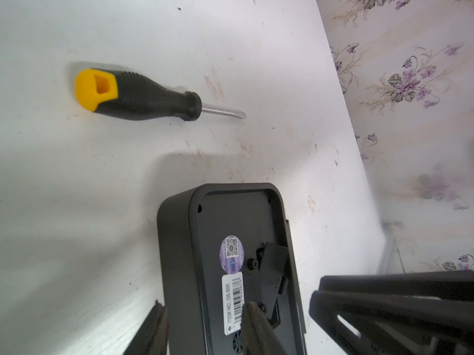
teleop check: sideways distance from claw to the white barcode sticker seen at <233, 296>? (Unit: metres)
Right: 0.016 metres.
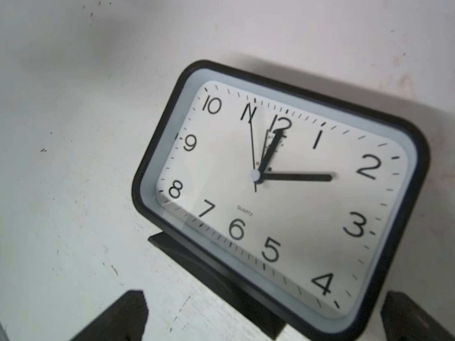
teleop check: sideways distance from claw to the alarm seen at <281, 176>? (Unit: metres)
Right: 0.010 metres.
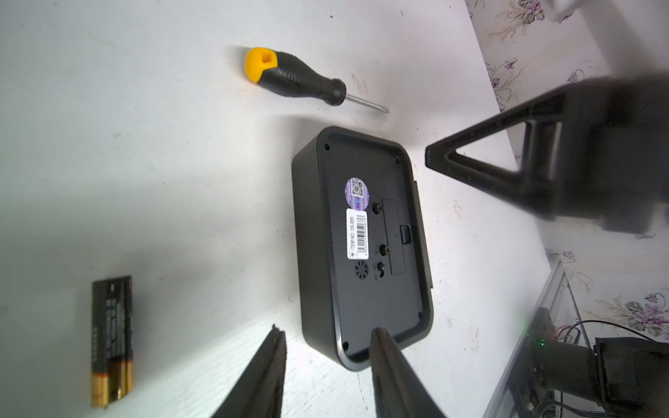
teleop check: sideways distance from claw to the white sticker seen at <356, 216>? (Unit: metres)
Right: 0.018 metres.
